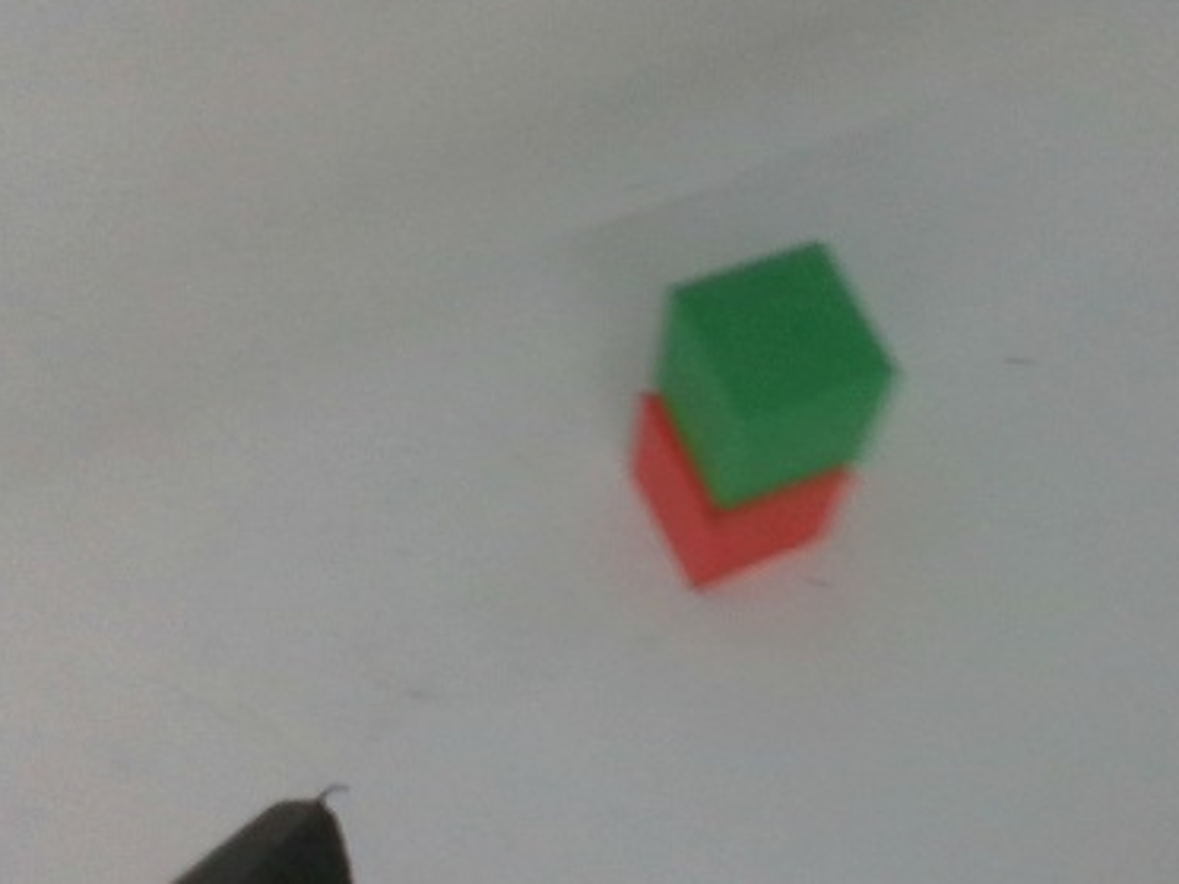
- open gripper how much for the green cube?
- 0.063 m
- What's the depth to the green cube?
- 0.387 m
